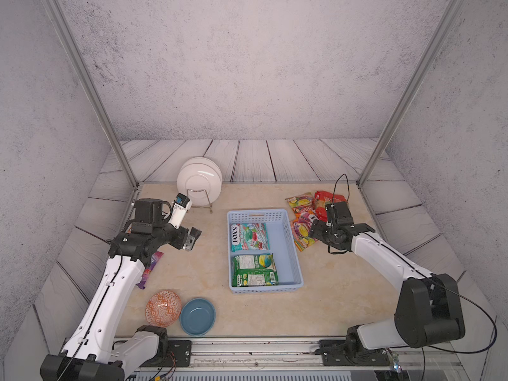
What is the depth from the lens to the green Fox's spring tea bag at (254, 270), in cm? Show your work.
Edge pixels: (253, 254), (255, 286)
True size ≈ 11.7 cm
Apparent size = sqrt((255 - 253)^2 + (286 - 254)^2) = 32 px
Focal length ≈ 240 px
Depth = focal length * true size / apparent size = 240 * 11.7 / 32 = 87.8 cm
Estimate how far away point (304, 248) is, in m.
0.99
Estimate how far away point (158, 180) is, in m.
1.26
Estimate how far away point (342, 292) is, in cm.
87.6
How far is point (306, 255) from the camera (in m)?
0.97
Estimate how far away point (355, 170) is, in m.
1.23
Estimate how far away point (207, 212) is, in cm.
110.6
